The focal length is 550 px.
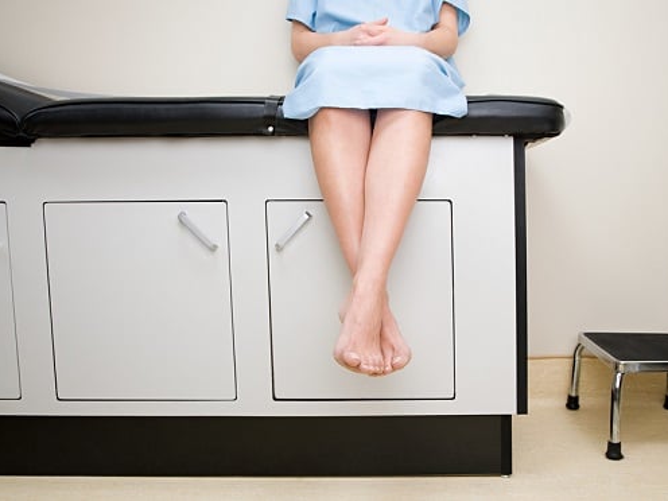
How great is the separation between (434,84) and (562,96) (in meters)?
0.66

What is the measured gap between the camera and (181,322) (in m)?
1.00

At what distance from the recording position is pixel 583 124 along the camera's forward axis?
1401mm

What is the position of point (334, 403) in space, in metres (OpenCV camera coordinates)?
(0.00, 0.27, 0.99)

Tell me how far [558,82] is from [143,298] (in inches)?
43.9

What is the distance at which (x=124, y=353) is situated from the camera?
3.30ft

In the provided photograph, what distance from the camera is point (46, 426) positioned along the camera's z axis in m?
1.05

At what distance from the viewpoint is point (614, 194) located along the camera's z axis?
1404mm

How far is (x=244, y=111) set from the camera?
92cm

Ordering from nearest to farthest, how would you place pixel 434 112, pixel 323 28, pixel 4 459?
1. pixel 434 112
2. pixel 4 459
3. pixel 323 28

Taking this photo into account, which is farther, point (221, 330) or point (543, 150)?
point (543, 150)

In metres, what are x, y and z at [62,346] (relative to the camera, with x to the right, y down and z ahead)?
(-0.49, 0.17, 1.01)

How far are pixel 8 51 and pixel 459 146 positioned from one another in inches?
48.3

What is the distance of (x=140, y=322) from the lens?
1001 millimetres

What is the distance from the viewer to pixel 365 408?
3.23 ft

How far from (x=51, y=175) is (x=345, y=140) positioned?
0.52 meters

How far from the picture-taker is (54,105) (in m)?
0.95

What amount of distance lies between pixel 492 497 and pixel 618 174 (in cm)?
89

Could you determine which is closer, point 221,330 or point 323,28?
point 221,330

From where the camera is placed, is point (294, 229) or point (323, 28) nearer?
point (294, 229)

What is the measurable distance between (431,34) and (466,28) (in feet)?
0.78

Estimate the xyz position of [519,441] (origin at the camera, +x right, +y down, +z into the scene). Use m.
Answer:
(0.39, 0.40, 1.17)

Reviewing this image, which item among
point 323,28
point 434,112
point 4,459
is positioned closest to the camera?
point 434,112
